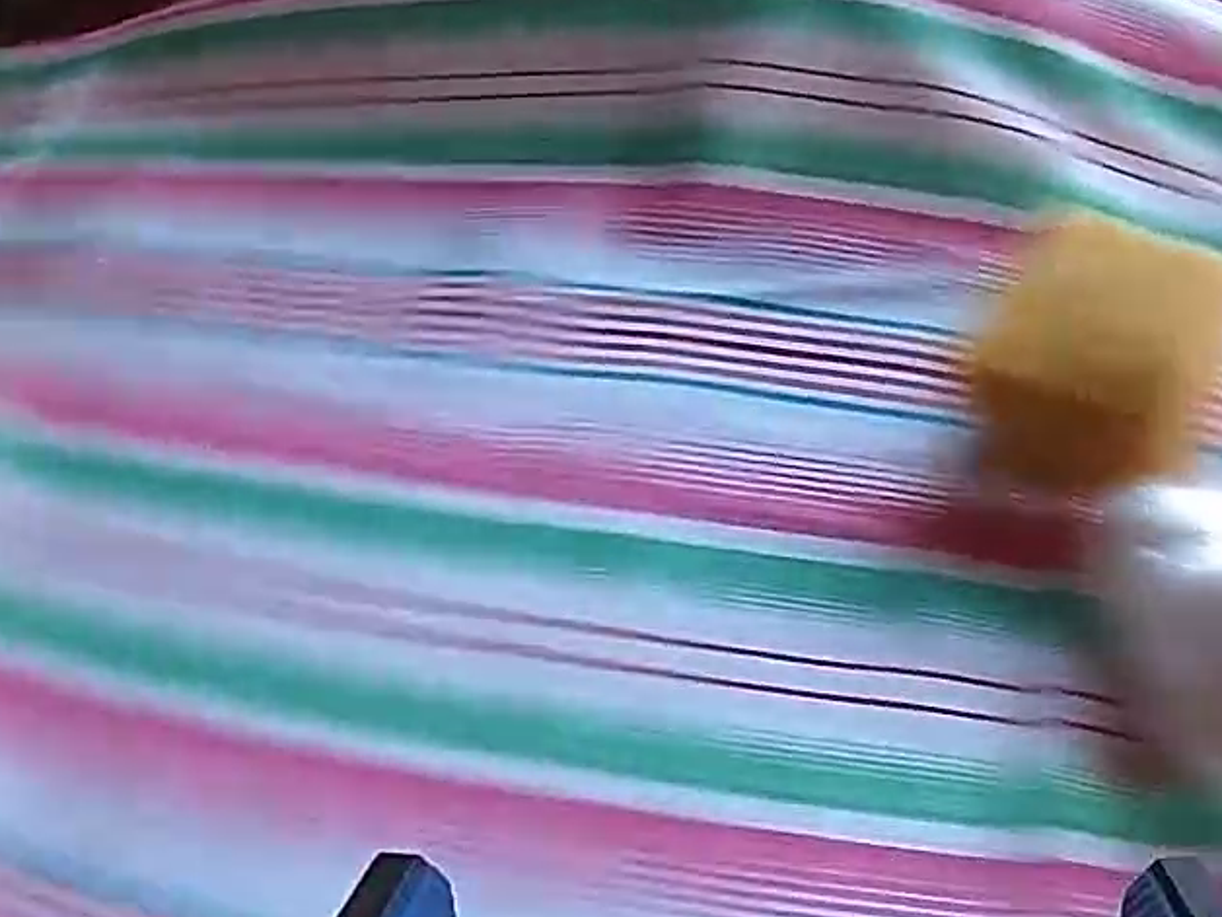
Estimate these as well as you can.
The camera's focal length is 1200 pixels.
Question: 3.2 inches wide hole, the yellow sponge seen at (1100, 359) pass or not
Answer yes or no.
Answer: Yes

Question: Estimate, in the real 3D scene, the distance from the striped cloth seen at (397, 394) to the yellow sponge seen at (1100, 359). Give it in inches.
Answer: 6.6

